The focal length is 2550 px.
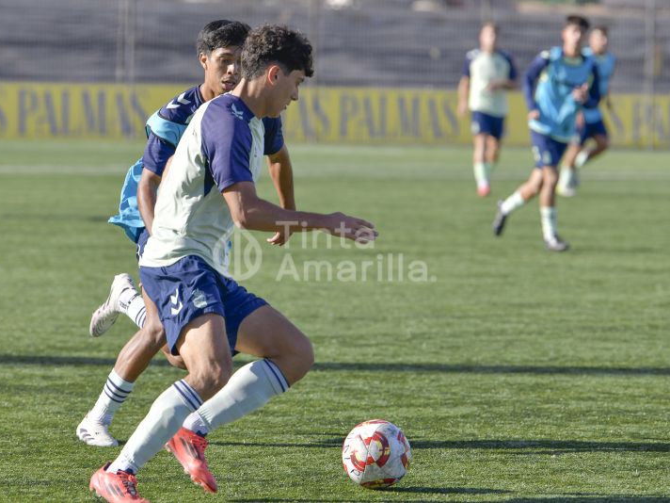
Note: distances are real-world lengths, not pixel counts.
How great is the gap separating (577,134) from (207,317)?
25.9 meters

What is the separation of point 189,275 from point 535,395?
3.95 meters

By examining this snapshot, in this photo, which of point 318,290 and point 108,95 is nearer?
point 318,290

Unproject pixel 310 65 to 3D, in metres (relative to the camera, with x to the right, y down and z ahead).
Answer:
(-0.08, -0.62, 8.54)

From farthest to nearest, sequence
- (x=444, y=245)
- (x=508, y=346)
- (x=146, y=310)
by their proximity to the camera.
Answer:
(x=444, y=245), (x=508, y=346), (x=146, y=310)

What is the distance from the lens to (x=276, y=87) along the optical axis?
27.7ft

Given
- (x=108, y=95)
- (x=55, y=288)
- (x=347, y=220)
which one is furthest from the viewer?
(x=108, y=95)

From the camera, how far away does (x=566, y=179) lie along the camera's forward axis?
36076 millimetres

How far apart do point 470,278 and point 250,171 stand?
1204 cm

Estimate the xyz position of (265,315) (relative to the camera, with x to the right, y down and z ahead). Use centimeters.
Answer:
(-24, 22, 881)

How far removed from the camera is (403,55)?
233 feet

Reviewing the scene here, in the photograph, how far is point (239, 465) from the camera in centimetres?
955

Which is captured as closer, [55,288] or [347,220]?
[347,220]

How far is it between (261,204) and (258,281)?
1190cm

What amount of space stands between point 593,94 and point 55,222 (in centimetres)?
599

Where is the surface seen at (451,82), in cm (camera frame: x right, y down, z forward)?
(313, -455, 6864)

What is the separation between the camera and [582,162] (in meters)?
37.8

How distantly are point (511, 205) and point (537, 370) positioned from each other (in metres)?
11.6

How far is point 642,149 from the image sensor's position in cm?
6072

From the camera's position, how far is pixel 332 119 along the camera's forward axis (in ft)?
199

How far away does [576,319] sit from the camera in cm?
1660

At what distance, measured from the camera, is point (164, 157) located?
33.7 ft
